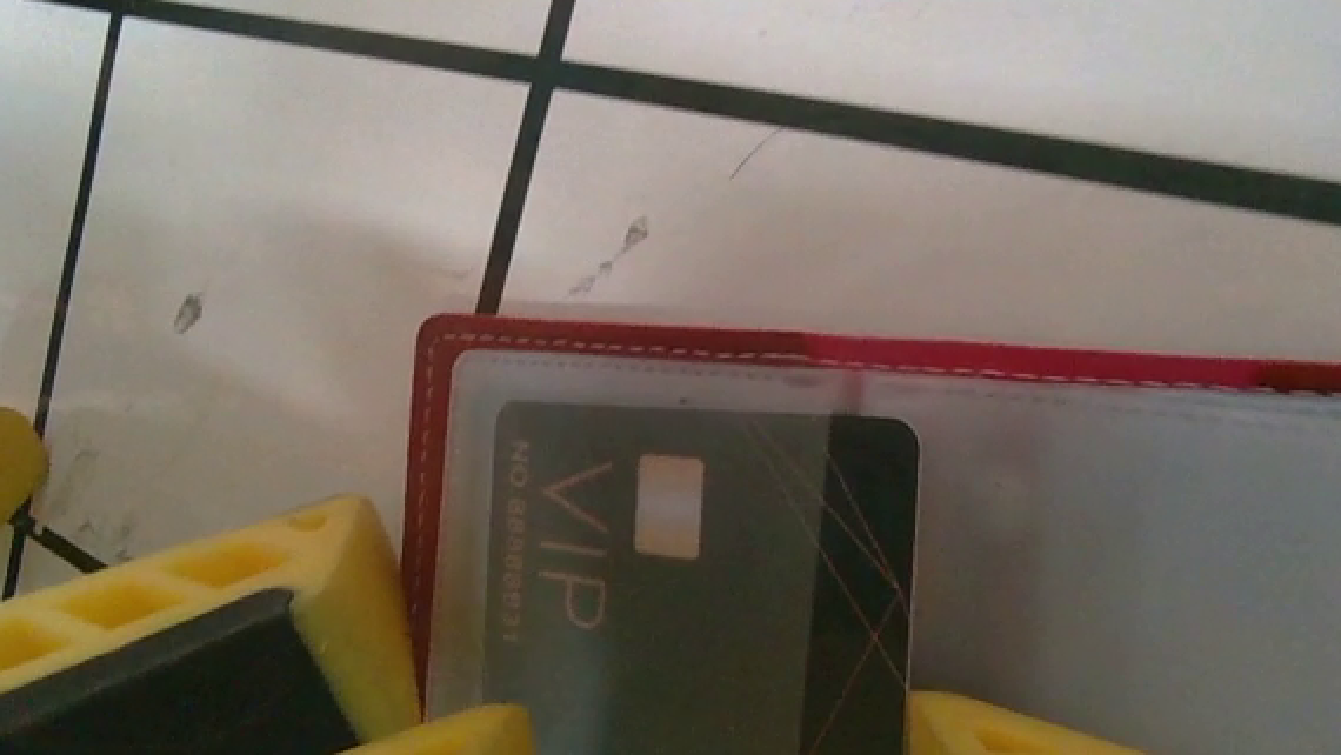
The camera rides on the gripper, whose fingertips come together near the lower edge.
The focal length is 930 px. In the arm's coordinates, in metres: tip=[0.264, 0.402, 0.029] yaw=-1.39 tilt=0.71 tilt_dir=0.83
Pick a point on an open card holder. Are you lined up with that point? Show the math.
Open card holder: pixel (436, 492)
Going straight down, the gripper lands at: (742, 732)
Gap right in the image ≈ -0.044 m
Gap up in the image ≈ 0.026 m
Image right, in the arm's axes = (cos(yaw), sin(yaw)) = (cos(-1.39), sin(-1.39)) = (0.180, -0.984)
Image up, in the arm's axes = (-sin(yaw), cos(yaw)) = (0.984, 0.180)
Move = gap right × image right + gap up × image up = -0.044 × (0.180, -0.984) + 0.026 × (0.984, 0.180) = (0.018, 0.048) m
New position = tip + move = (0.264, 0.402) + (0.018, 0.048) = (0.282, 0.450) m
Distance to move = √(0.018² + 0.048²) = 0.051 m
Lined up (within 0.02 m)? 0.051 ≥ 0.02, so no
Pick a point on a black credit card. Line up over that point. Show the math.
Black credit card: pixel (697, 563)
Going straight down, the gripper lands at: (742, 732)
Gap right in the image ≈ -0.004 m
Gap up in the image ≈ 0.018 m
Image right, in the arm's axes = (cos(yaw), sin(yaw)) = (cos(-1.39), sin(-1.39)) = (0.180, -0.984)
Image up, in the arm's axes = (-sin(yaw), cos(yaw)) = (0.984, 0.180)
Move = gap right × image right + gap up × image up = -0.004 × (0.180, -0.984) + 0.018 × (0.984, 0.180) = (0.017, 0.007) m
New position = tip + move = (0.264, 0.402) + (0.017, 0.007) = (0.281, 0.409) m
Distance to move = √(0.017² + 0.007²) = 0.018 m
Lined up before moving (within 0.02 m)? 0.018 < 0.02, so yes
